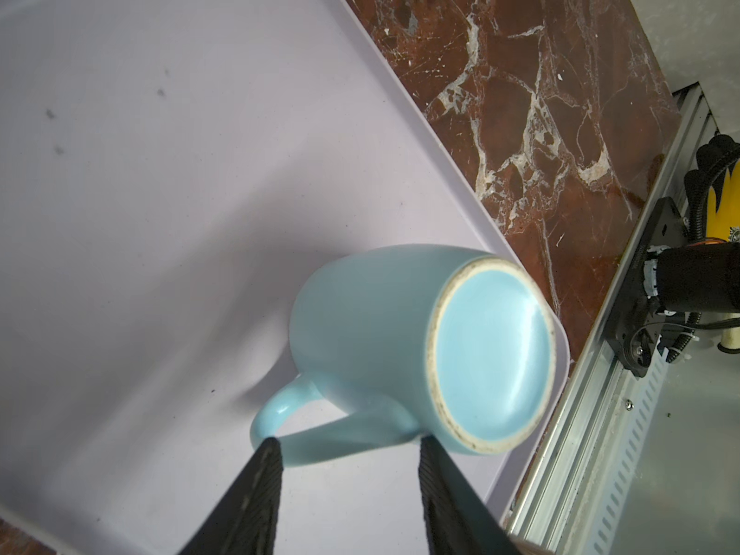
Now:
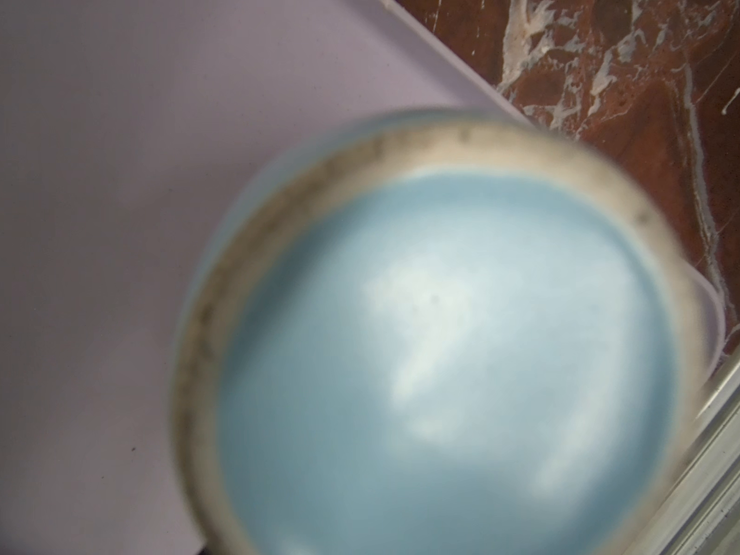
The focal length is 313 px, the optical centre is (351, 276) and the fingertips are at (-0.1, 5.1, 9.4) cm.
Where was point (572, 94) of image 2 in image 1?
[502, 216]
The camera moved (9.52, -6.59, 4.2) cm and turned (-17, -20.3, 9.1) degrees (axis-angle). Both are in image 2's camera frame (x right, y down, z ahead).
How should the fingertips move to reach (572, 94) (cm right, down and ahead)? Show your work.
In image 1: (502, 216)
Lens distortion: small
Without the rotation = (502, 216) rotated by (17, 20.3, -9.1) degrees = (689, 23)
Parallax in x = 689 - 572 = 117 px
Pixels from centre = 689 - 351 = 338 px
Depth = (focal length * move right - pixels from centre * move ahead) / parallax = (313 * 9.52 - 338 * 4.2) / 117 = (2979.76 - 1419.6) / 117 = 1560.16 / 117 = 13.3 cm
Right of the camera ~ 9.4 cm
Down from the camera ~ -7.3 cm
Offset = (right, down, depth) - fingertips = (9.4, -7.3, 13.3) - (-0.1, 5.1, 9.4) = (9.5, -12.4, 3.9) cm
Would the fingertips close on that exact spot? no
